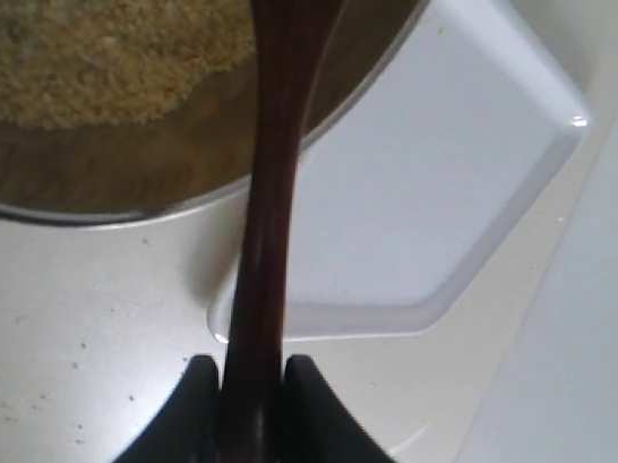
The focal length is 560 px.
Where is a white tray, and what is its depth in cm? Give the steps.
Position in the image: (412, 189)
Edges: (290, 338), (536, 37)
Span in the image = √((536 − 290)² + (338 − 37)²) = 389 px
Real span ≈ 19.8 cm
Distance from the camera = focal length × real span / span in the image = 560 × 19.8 / 389 = 28.5 cm
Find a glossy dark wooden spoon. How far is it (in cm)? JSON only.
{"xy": [294, 28], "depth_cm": 10.7}
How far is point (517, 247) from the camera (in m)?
0.48
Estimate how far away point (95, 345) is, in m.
0.24
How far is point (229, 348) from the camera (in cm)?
10.8
